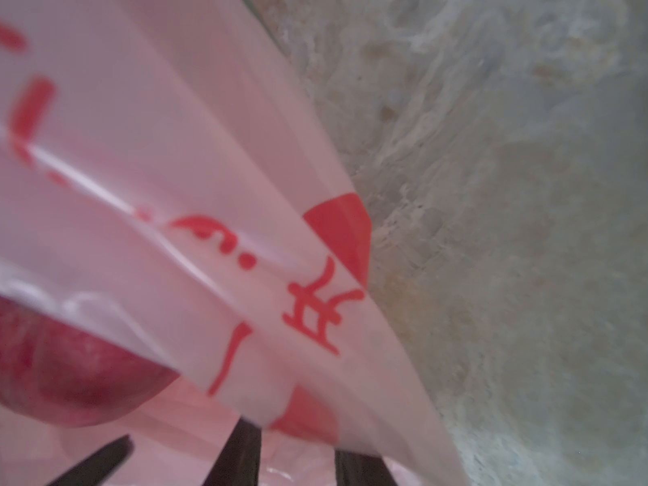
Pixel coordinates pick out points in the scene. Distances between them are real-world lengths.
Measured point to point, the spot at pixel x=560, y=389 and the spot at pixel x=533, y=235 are 2 inches apart.
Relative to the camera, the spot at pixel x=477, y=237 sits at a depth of 4 inches.
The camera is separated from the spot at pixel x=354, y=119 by 4 inches.
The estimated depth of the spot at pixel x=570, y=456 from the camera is 4 inches.
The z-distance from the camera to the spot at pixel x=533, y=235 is 3 inches.
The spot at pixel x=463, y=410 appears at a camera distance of 4 inches.
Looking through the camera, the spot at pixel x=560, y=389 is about 4 inches away.
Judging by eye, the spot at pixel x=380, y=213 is 4 inches from the camera.
